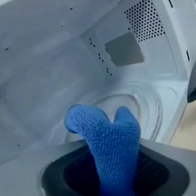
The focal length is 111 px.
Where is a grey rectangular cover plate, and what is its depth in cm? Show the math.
Pixel: (124, 49)
Edges: (117, 37), (130, 63)
Size in the image = sqrt((130 - 117)^2 + (63 - 37)^2) = 29 px
Actual size: about 6.9 cm
Distance = focal length * actual size / size in the image = 111 * 6.9 / 29 = 26.4 cm
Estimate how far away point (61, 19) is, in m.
0.158
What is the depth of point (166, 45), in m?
0.177
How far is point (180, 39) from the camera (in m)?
0.163
